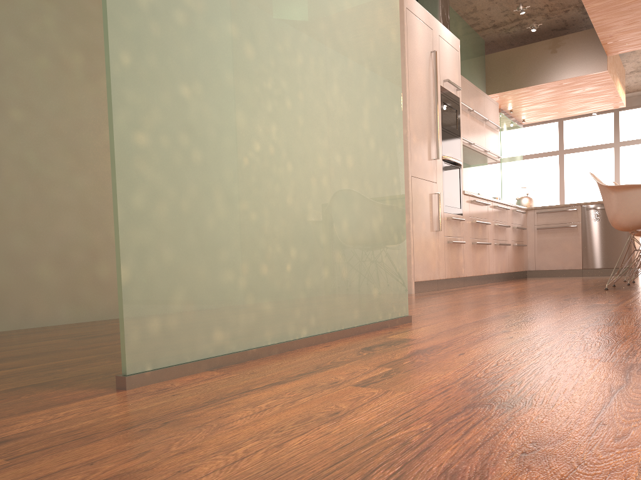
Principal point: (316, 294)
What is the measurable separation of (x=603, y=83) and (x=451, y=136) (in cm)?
414

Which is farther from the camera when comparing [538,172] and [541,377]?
[538,172]

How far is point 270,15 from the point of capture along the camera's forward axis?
58.2 inches

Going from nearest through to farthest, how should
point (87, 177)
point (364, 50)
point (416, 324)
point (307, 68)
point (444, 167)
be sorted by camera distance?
point (307, 68), point (364, 50), point (416, 324), point (87, 177), point (444, 167)

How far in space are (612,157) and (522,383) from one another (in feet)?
38.5

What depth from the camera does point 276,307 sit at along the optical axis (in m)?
1.50

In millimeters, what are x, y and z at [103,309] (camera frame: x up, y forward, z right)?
(-83, 2840, -1094)

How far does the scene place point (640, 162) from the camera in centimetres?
1070

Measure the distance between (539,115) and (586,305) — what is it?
25.0ft

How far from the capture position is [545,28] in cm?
758

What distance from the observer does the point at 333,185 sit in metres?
1.74

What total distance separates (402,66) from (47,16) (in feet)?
8.20

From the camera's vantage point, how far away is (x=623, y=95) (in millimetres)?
8630

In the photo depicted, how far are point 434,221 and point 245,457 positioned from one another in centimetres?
412

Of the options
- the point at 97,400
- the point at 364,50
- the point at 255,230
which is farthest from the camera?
the point at 364,50

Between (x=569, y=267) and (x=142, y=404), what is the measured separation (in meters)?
6.79

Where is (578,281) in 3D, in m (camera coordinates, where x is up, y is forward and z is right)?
(0.12, 5.41, 2.56)

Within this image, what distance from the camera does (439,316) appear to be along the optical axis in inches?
93.3

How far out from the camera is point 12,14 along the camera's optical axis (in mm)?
2468

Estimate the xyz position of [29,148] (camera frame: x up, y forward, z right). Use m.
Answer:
(0.67, 2.53, -1.31)

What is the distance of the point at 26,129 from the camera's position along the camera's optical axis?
2519 millimetres

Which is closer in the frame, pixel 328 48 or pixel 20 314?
pixel 328 48
